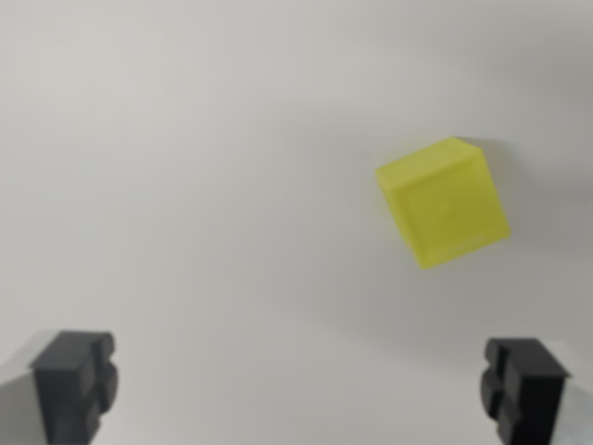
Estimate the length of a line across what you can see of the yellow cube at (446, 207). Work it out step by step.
Physical size: about 6.9 cm
Edges: (423, 149), (465, 252)
Size in pixels = sqrt((465 - 423)^2 + (252 - 149)^2) = 111 px
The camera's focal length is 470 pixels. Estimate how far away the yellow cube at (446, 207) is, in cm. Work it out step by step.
Depth = focal length * physical size / size in pixels = 470 * 6.9 / 111 = 29.2 cm
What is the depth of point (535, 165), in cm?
30.5
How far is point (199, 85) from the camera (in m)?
0.298
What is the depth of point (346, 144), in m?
0.306
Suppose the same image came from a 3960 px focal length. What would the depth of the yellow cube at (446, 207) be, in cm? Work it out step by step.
Depth = focal length * physical size / size in pixels = 3960 * 6.9 / 111 = 246.2 cm
